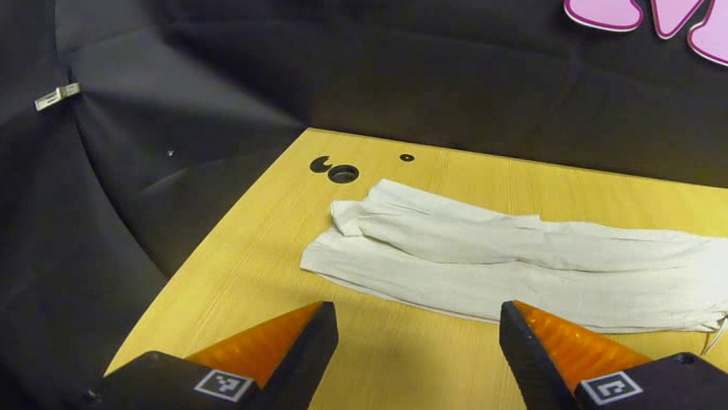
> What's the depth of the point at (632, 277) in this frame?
35.9 cm
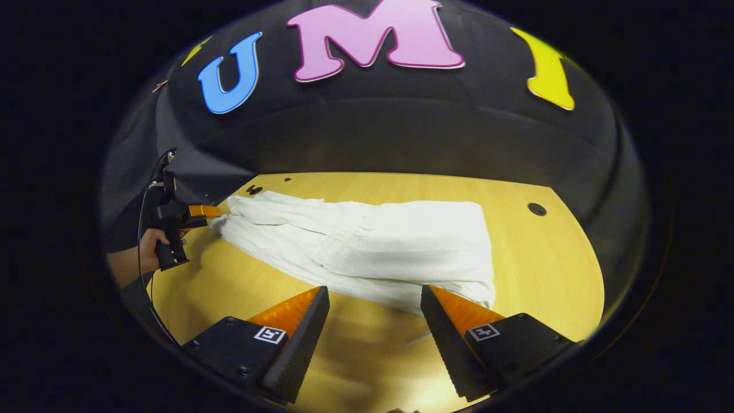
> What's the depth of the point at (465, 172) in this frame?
48.1 cm
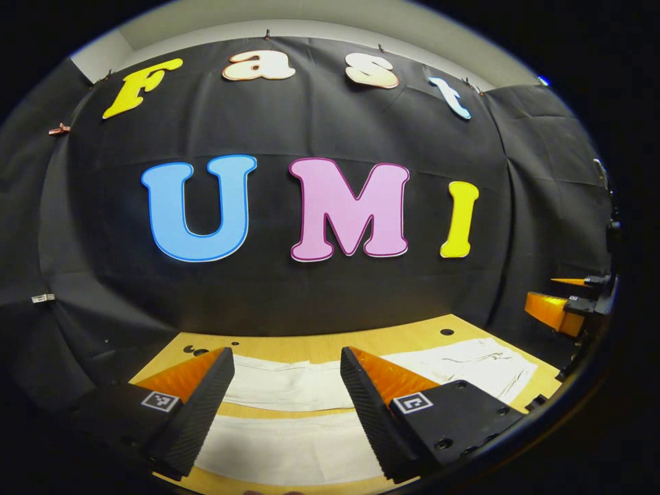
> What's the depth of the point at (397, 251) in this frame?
63.7 cm
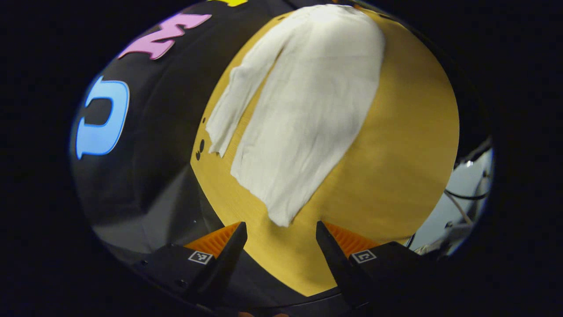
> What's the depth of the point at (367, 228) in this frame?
12.4 cm
